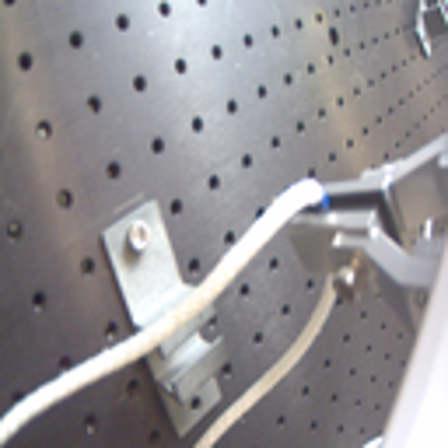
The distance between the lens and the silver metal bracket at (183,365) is 7 inches.
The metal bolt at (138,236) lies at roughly 6 inches from the camera.
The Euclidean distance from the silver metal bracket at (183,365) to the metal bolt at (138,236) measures 2 inches.
